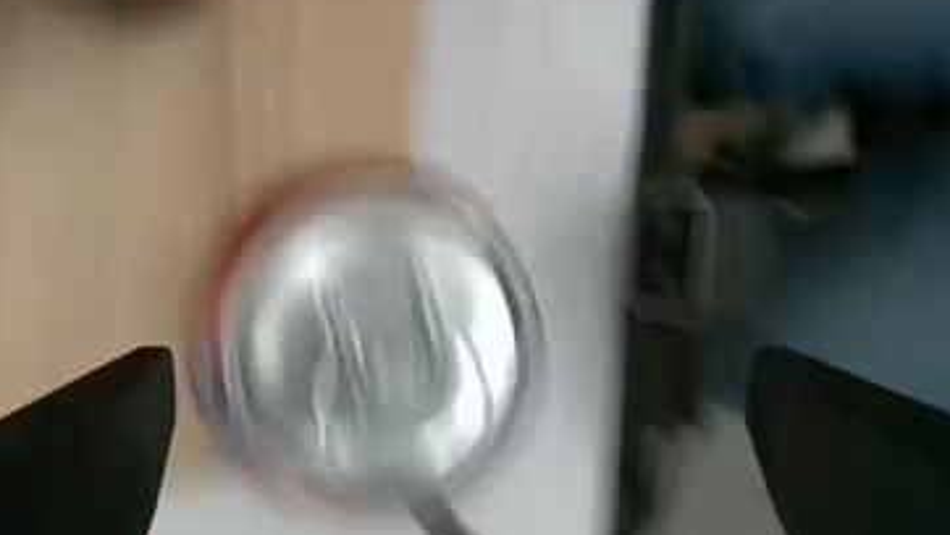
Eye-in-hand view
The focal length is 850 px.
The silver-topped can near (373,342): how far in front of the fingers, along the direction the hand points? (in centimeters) 13 cm
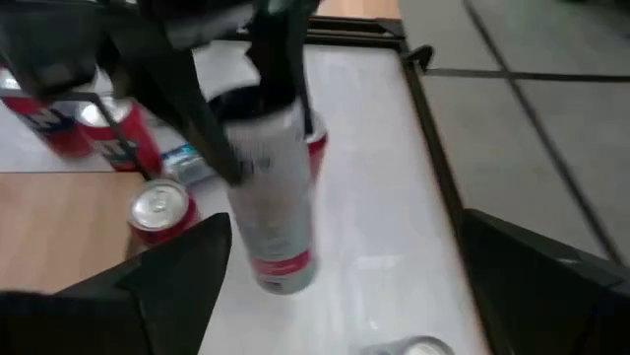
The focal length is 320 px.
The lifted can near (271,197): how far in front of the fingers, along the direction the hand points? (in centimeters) 8 cm
